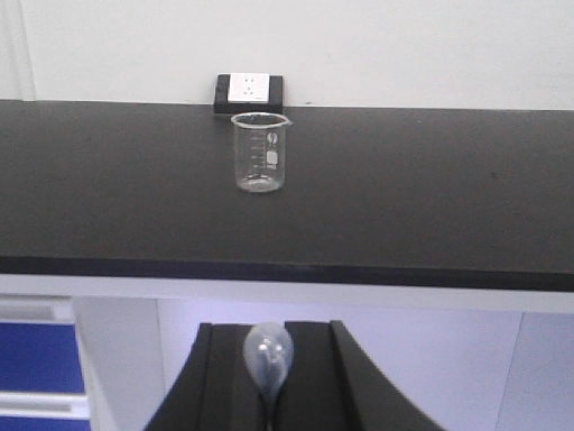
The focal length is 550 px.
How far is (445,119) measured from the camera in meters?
1.13

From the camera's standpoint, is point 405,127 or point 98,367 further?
point 405,127

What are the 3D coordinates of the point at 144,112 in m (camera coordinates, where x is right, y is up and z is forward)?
(-0.305, 0.219, 1.176)

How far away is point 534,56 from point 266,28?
0.57 meters

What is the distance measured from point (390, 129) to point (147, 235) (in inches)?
22.74

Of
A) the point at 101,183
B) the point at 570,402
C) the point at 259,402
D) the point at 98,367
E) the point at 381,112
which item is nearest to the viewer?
the point at 259,402

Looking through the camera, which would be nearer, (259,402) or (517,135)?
(259,402)

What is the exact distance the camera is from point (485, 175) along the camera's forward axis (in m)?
0.84

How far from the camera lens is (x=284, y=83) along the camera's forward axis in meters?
1.23

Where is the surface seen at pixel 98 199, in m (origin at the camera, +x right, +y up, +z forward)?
(-0.259, 0.022, 0.754)

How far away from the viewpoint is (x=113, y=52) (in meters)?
1.21

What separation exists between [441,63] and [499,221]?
2.034ft

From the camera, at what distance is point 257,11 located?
117.2 centimetres

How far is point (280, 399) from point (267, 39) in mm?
1171

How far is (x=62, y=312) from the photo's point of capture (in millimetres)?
659

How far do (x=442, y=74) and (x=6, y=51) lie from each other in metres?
0.95

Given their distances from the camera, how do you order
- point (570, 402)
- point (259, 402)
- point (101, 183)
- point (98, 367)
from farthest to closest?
point (570, 402), point (101, 183), point (98, 367), point (259, 402)

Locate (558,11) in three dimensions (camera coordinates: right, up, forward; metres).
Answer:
(0.551, 0.414, 1.151)

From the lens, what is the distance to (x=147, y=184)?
805mm

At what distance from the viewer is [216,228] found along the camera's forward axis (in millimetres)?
665

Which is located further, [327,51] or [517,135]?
[327,51]

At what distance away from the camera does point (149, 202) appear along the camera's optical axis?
746 millimetres

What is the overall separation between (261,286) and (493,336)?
0.69 m
